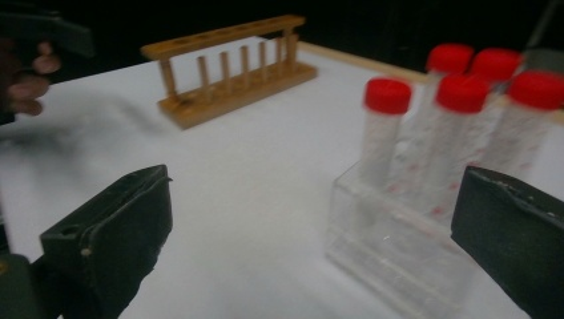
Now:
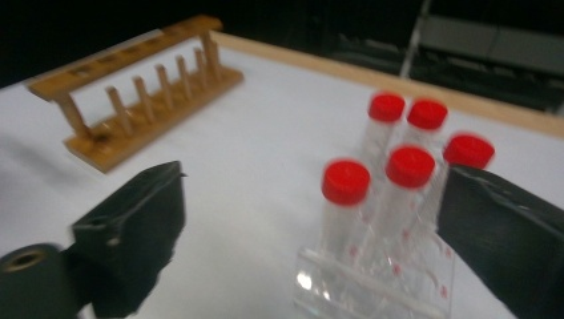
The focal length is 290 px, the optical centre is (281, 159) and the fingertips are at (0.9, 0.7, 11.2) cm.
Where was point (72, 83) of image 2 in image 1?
[173, 50]
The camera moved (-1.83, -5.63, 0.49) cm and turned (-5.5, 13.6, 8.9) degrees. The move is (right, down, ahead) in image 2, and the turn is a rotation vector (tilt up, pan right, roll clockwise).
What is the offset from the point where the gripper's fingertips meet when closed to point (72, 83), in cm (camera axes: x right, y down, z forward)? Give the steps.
Same point in image 1: (173, 50)
Lens distortion: small
Corrected for the turn = (173, 50) rotated by (5.5, -13.6, -8.9) degrees = (56, 26)
Disparity in y = 26 − 83 = -57 px
Pixels from centre = 26 − 159 = -133 px
Depth = (focal length × move down − pixels from centre × move ahead) ÷ disparity = (290 × (-5.63) − (-133) × 0.49) ÷ (-57) = (-1632.7 − (-65.17)) ÷ (-57) = -1567.53 ÷ (-57) = 27.5 cm
Right of the camera ≈ -20.1 cm
Down from the camera ≈ -7.3 cm
Offset = (right, down, depth) − fingertips = (-20.1, -7.3, 27.5) − (0.9, 0.7, 11.2) = (-21.0, -8.0, 16.3) cm
Between the fingers? no
